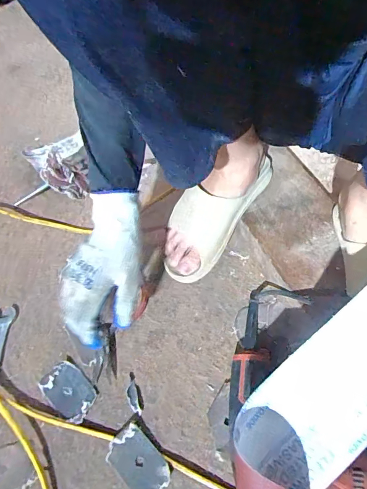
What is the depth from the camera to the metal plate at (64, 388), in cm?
43.5
